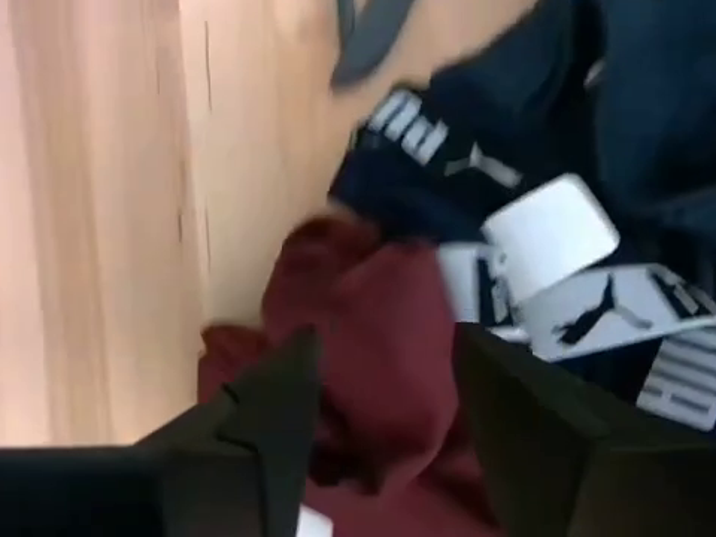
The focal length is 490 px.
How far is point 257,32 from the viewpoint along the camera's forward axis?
23.9cm

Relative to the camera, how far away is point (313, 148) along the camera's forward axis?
0.239m

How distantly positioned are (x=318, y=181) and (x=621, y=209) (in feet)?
0.448

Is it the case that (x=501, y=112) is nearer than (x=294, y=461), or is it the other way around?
(x=294, y=461)

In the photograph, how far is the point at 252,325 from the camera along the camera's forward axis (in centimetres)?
22.9

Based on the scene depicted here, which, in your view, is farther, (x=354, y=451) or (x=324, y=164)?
(x=324, y=164)

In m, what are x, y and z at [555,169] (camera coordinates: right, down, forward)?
(0.090, -0.045, 0.222)

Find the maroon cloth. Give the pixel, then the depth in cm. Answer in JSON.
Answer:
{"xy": [354, 343], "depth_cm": 13.8}

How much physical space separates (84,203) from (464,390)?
0.201 meters

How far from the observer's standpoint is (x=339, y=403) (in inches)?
5.46

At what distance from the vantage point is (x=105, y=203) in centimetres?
22.2

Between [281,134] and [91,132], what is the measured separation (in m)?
0.088

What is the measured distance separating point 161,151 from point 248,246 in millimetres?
61

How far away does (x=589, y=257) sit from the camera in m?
0.183

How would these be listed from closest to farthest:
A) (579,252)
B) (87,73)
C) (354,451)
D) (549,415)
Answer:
1. (549,415)
2. (354,451)
3. (579,252)
4. (87,73)

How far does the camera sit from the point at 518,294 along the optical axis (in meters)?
0.183

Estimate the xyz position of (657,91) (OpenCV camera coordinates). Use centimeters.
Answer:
(12.3, -7.3, 19.9)

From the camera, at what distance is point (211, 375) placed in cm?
21.0
